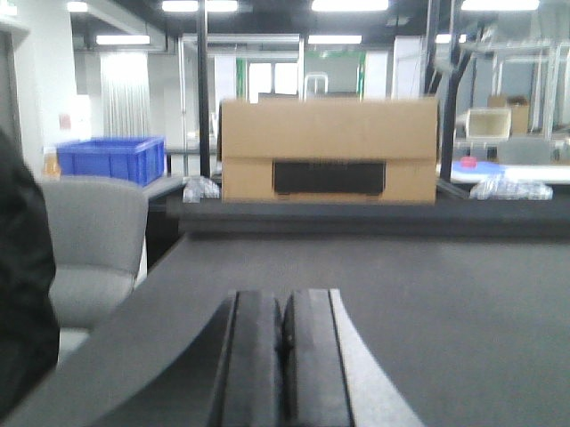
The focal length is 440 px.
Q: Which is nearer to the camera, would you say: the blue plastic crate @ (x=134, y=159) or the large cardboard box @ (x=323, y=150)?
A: The large cardboard box.
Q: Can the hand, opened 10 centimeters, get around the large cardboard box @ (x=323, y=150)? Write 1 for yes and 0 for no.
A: 0
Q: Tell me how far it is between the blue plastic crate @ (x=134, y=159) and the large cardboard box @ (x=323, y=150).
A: 75 centimeters.
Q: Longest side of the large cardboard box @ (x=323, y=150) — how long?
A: 44 centimeters.
